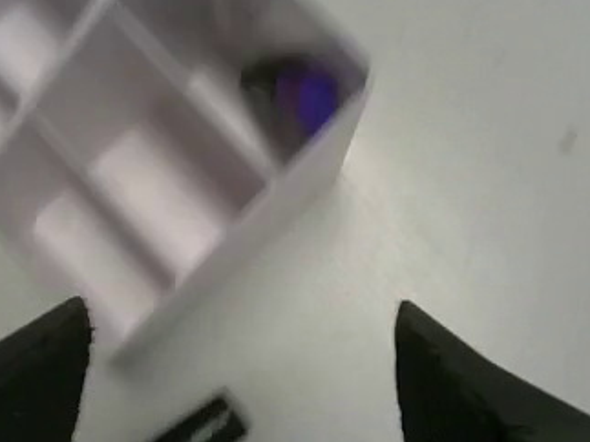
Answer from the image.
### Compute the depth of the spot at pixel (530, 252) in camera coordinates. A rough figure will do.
36 centimeters

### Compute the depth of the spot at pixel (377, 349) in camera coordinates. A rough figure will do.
36 centimeters

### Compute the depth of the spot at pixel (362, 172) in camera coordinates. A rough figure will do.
37 centimeters

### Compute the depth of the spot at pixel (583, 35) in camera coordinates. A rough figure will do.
38 centimeters

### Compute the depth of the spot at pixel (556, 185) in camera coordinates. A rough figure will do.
37 centimeters

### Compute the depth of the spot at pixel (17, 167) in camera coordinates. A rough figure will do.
31 centimeters

